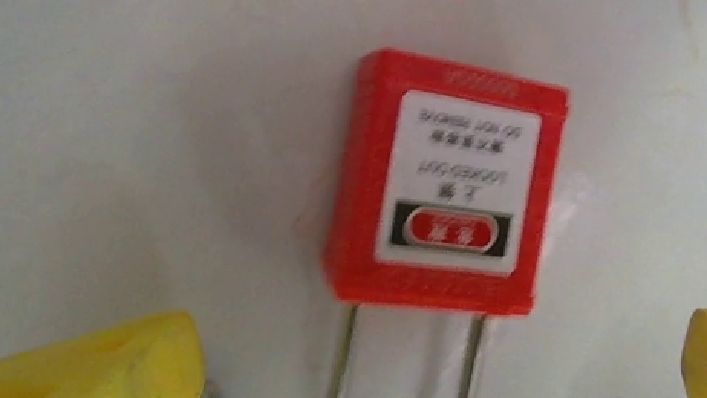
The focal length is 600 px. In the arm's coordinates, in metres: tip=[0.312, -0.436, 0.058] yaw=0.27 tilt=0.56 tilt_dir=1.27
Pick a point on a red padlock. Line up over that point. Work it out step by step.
Red padlock: pixel (447, 183)
Spot straight below the gripper: (408, 307)
Gap right in the image ≈ 0.007 m
Gap up in the image ≈ 0.023 m
Image right, in the arm's axes = (cos(yaw), sin(yaw)) = (cos(0.27), sin(0.27)) = (0.964, 0.267)
Image up, in the arm's axes = (-sin(yaw), cos(yaw)) = (-0.267, 0.964)
Move = gap right × image right + gap up × image up = 0.007 × (0.964, 0.267) + 0.023 × (-0.267, 0.964) = (0.001, 0.024) m
New position = tip + move = (0.312, -0.436) + (0.001, 0.024) = (0.313, -0.412) m
Length of the move = √(0.001² + 0.024²) = 0.024 m
Lined up already (within 0.02 m)? 0.024 ≥ 0.02, so no
